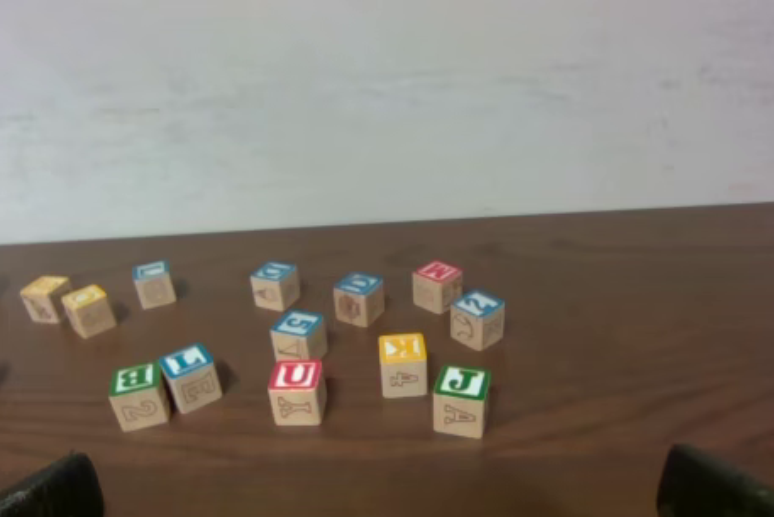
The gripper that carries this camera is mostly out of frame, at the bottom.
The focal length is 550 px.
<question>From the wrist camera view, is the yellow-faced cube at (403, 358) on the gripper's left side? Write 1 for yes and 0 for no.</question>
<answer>0</answer>
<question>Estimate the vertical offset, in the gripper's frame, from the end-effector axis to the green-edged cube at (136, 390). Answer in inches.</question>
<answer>Shift 4.8 inches down.</answer>
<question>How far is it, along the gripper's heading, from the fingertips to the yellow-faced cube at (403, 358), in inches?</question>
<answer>Around 9.3 inches forward.</answer>
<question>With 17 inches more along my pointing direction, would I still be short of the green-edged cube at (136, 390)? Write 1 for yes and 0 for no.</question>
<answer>0</answer>
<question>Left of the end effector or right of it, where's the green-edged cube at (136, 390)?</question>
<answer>It's left for the green-edged cube at (136, 390).</answer>
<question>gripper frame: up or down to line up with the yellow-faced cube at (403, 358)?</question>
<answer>Shift down.</answer>
